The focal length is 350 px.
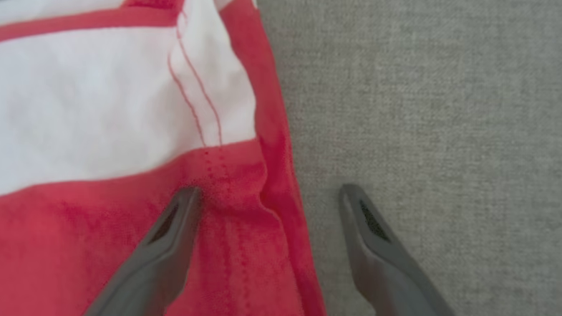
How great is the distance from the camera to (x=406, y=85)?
0.098m

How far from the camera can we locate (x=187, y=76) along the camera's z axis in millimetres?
98

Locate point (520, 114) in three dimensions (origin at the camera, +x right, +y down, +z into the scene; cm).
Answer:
(6.5, -1.2, 9.4)

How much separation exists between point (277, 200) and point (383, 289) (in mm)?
38

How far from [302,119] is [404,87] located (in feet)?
0.097

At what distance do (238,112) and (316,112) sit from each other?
0.022 meters

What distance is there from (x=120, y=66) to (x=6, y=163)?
0.048 meters

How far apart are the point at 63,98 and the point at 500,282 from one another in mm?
135

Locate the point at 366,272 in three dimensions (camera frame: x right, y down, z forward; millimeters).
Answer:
(20, 26, 78)

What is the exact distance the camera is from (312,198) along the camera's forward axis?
96 millimetres

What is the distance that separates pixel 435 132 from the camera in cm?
9.5

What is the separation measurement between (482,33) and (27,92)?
13.5 cm

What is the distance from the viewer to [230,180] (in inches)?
3.94

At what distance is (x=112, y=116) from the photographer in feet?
0.337

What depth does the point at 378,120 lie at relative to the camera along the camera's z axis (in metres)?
0.097

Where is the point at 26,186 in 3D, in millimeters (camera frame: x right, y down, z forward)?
(-78, 9, 105)

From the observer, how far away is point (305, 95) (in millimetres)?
100

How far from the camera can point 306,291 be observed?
0.094 meters
